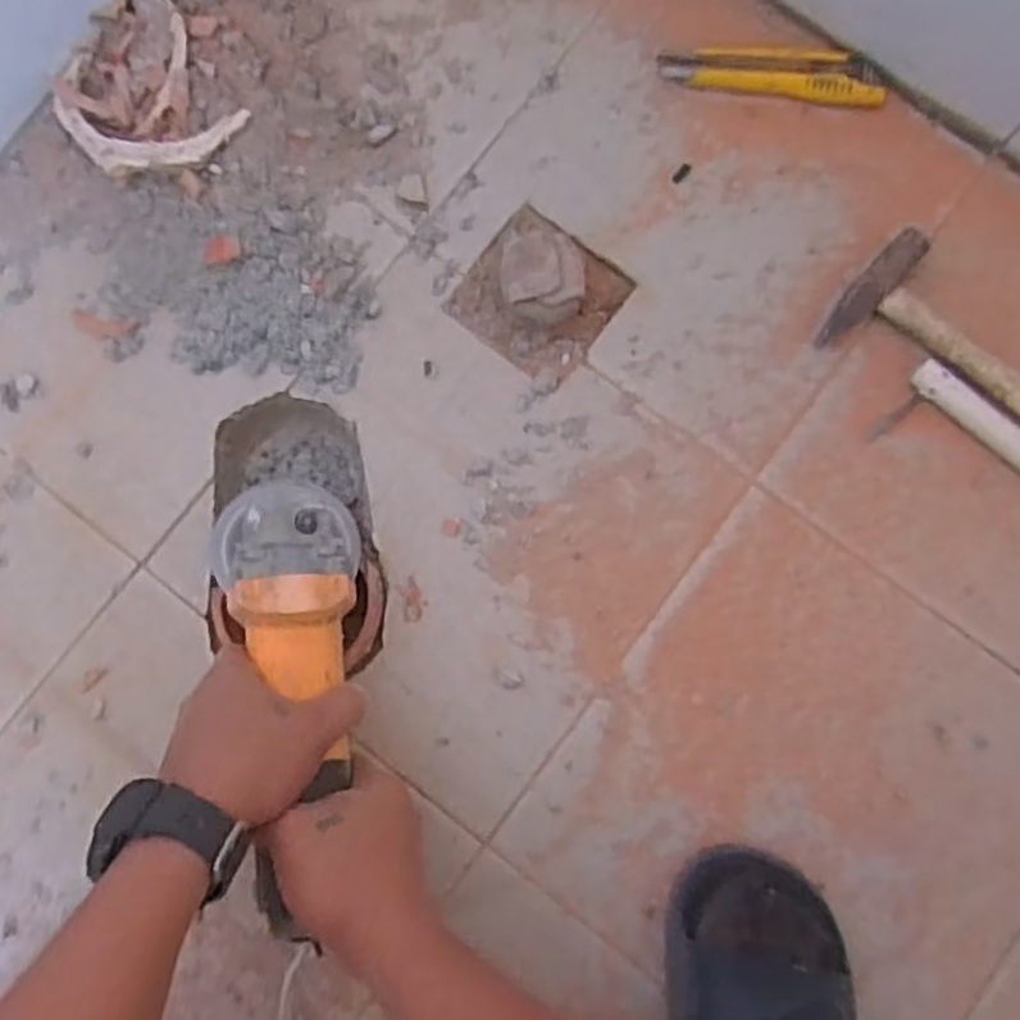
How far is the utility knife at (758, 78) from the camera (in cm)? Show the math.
Edges: (657, 65), (885, 88)
Actual span parallel to the image plane ≈ 16.4 cm
Span in pixels = √((885 - 657)² + (88 - 65)²) = 229 px
Focal length ≈ 870 px
Distance = focal length · actual span / span in pixels = 870 · 16.4 / 229 = 62.3 cm
